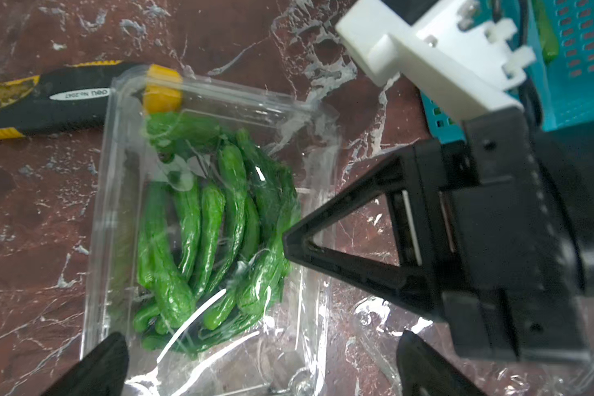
Operator: What distance is the yellow-black utility knife near <18, 107> from the robot's fingertips?
a. 178 mm
b. 64 mm
c. 107 mm
Robot: a. 178 mm
